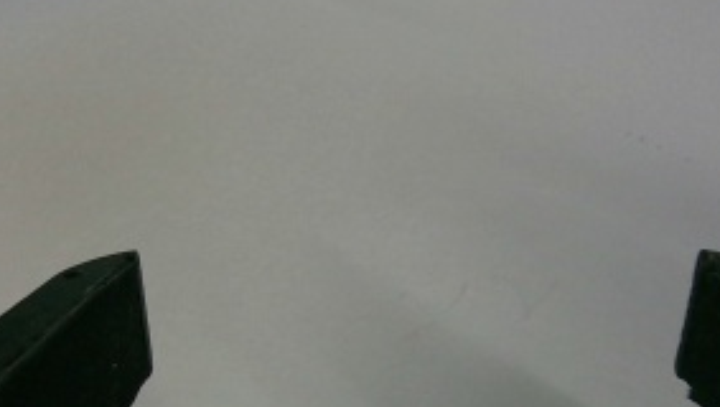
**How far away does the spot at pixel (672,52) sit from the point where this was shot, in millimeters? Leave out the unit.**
203

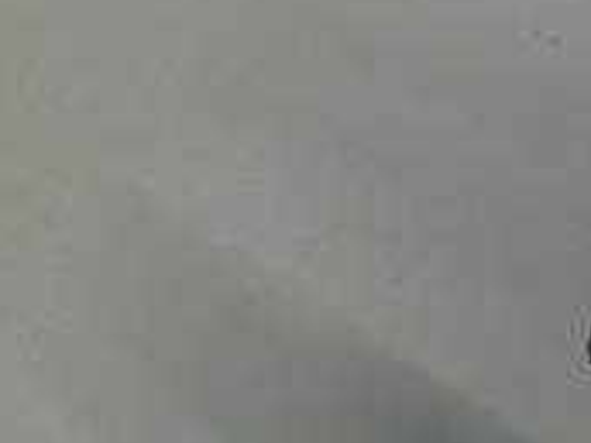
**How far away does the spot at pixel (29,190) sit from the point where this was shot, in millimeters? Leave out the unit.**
171

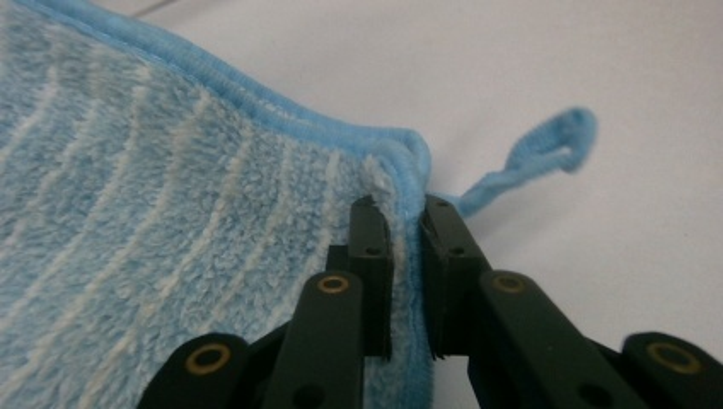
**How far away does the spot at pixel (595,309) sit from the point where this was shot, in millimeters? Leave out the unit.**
112

